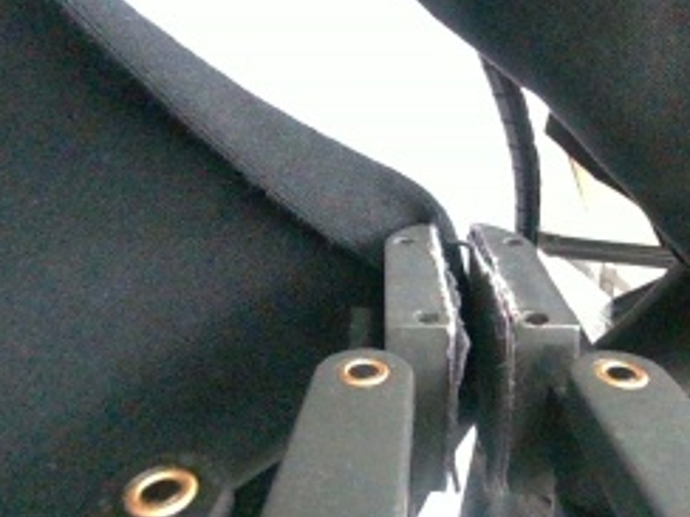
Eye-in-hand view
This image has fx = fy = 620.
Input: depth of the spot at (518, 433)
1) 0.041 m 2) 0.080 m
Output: 2
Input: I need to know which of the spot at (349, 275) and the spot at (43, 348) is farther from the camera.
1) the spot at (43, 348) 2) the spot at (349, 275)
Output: 2
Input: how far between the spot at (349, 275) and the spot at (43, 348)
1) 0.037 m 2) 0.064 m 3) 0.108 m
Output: 2
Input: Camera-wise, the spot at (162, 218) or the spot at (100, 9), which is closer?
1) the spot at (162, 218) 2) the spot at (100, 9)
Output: 2
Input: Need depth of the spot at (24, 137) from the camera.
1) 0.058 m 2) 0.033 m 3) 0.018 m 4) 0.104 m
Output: 4
